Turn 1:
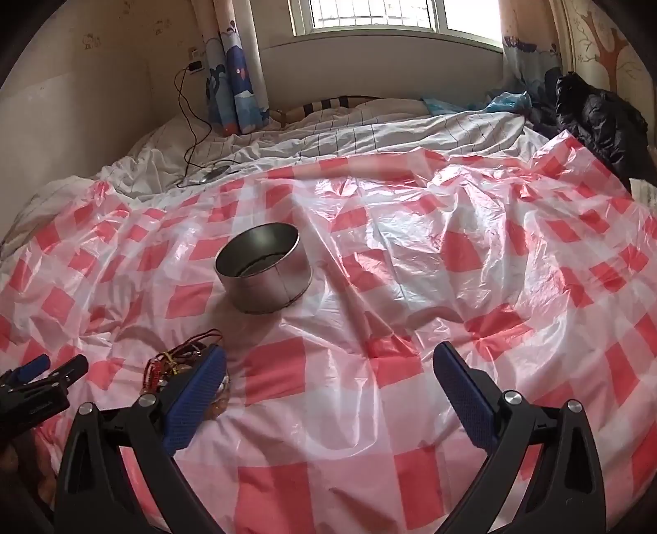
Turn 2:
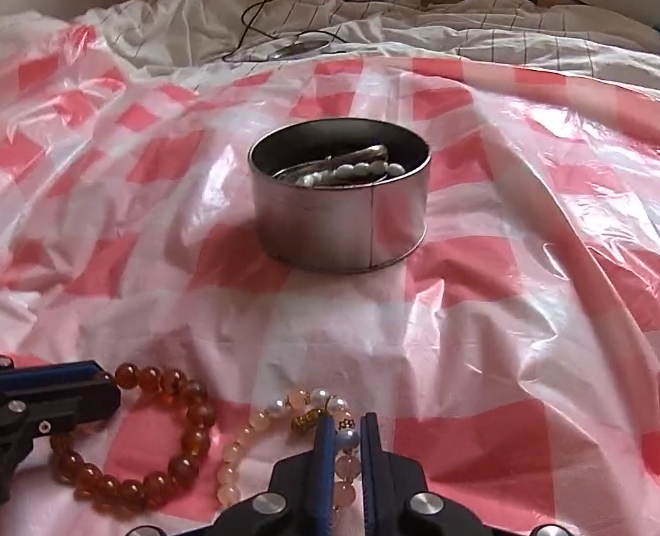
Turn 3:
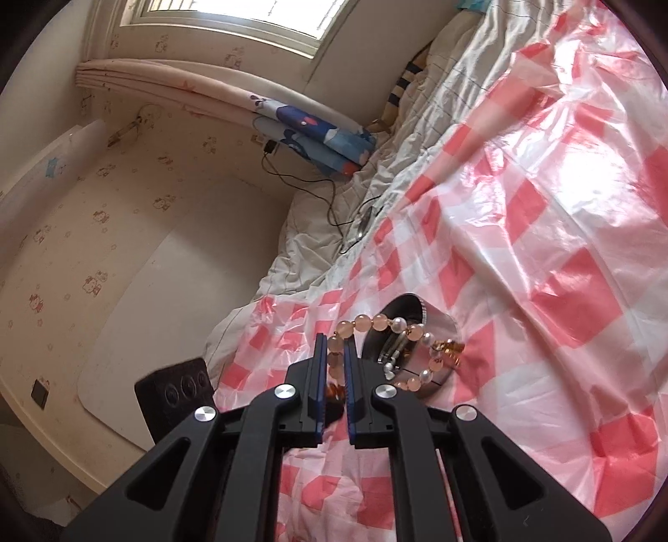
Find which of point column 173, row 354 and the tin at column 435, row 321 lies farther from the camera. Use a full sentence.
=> Comparing point column 173, row 354 with the tin at column 435, row 321, the object at greater depth is point column 173, row 354.
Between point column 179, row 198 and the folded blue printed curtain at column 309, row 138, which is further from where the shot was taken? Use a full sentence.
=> When the folded blue printed curtain at column 309, row 138 and point column 179, row 198 are compared by camera distance, the farther is point column 179, row 198.
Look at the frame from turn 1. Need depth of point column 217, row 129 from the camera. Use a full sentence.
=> The camera is separated from point column 217, row 129 by 81.7 cm.
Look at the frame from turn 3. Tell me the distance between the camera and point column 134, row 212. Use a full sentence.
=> Point column 134, row 212 has a depth from the camera of 90.0 cm.
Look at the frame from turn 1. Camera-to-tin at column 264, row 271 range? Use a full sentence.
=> Seen from the camera, the tin at column 264, row 271 lies at a depth of 22.0 cm.
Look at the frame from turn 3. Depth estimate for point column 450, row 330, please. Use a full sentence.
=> Seen from the camera, point column 450, row 330 lies at a depth of 21.5 cm.
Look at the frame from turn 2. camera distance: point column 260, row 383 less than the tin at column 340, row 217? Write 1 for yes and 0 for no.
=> 1
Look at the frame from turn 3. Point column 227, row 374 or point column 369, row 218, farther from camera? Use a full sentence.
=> Comparing how far point column 227, row 374 and point column 369, row 218 are from the camera, the farther is point column 369, row 218.
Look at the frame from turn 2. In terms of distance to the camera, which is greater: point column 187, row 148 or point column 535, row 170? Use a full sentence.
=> Measured from the camera, the farther of point column 187, row 148 and point column 535, row 170 is point column 187, row 148.
